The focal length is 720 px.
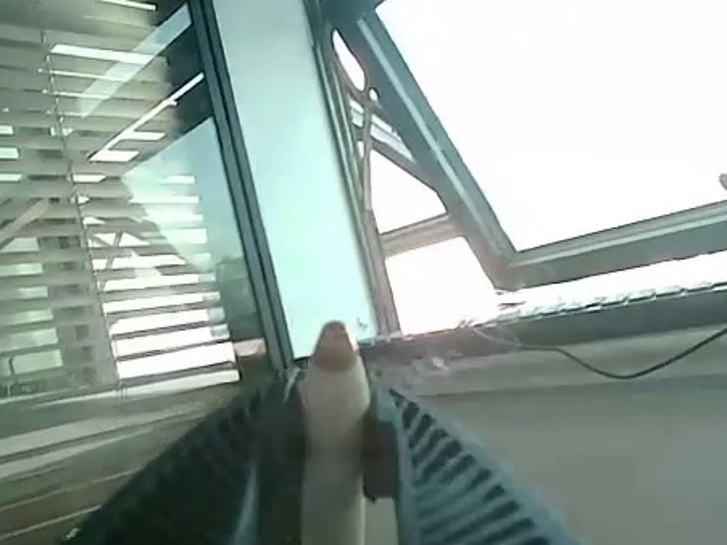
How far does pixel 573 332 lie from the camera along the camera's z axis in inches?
20.30

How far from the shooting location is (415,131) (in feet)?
3.507

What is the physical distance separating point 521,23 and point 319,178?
1.078 feet

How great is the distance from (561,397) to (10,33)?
0.675m

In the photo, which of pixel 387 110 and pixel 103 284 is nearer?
pixel 103 284

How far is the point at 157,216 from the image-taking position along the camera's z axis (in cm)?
85.1

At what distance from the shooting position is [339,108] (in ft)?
3.396

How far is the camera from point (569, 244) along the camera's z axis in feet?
3.118

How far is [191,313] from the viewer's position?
85.6 centimetres

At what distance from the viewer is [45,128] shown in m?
0.790

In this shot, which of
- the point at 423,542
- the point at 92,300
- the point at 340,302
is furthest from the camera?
the point at 340,302

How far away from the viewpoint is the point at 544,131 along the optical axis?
941 millimetres

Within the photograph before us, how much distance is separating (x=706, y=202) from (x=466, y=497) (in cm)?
81.5

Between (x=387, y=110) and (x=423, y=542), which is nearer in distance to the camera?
(x=423, y=542)

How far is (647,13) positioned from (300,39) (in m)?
0.461

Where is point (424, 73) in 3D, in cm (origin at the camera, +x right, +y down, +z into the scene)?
(8.9, -29.0, 105.0)

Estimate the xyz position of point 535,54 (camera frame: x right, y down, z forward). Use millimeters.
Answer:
(219, -277, 913)

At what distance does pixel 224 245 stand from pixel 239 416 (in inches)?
31.16

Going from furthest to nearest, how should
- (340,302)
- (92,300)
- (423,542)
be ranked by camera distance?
(340,302), (92,300), (423,542)

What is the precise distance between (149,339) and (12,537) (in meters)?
0.231

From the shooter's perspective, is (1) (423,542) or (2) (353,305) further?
(2) (353,305)

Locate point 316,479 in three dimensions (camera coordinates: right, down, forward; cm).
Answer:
(-0.8, 3.3, 11.9)

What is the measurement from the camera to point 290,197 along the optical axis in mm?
944
